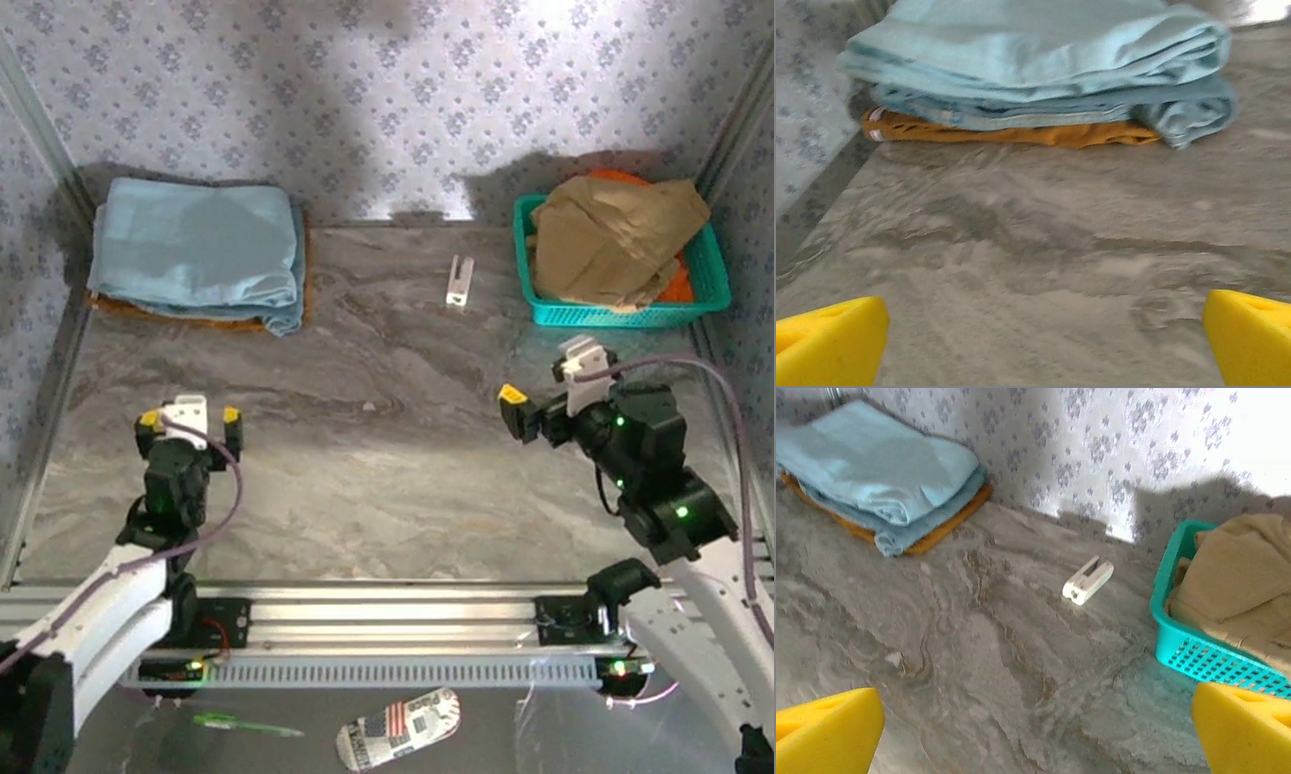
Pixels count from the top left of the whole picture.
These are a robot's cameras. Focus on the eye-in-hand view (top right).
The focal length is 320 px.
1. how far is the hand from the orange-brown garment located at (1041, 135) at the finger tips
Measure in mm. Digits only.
250
